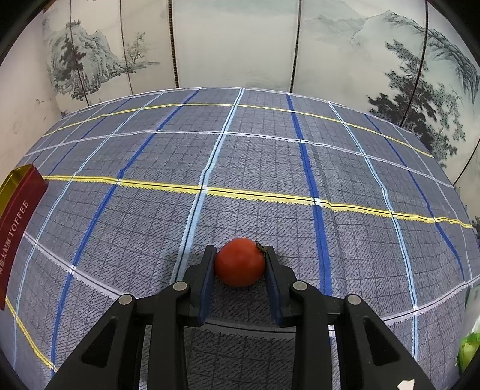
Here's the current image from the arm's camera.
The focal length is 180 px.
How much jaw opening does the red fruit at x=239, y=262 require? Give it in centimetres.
Probably around 3 cm.
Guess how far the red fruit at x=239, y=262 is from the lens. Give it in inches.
The depth is 4 in.
